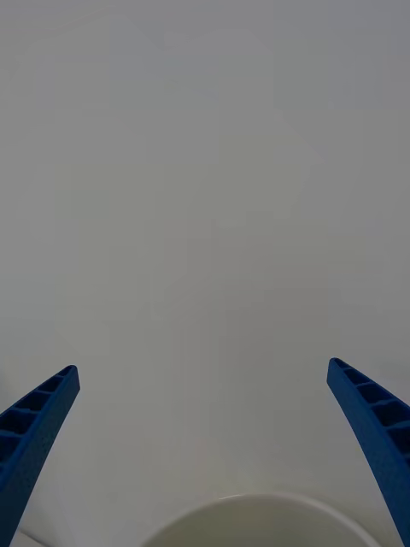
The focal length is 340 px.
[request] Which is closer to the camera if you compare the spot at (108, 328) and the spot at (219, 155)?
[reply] spot at (219, 155)
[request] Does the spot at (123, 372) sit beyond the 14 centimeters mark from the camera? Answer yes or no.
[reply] yes
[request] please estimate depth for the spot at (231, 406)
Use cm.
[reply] 26.9
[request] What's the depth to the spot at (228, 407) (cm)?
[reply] 27.2
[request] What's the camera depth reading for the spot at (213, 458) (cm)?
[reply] 29.3
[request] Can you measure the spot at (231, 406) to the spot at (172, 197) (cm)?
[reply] 18.0
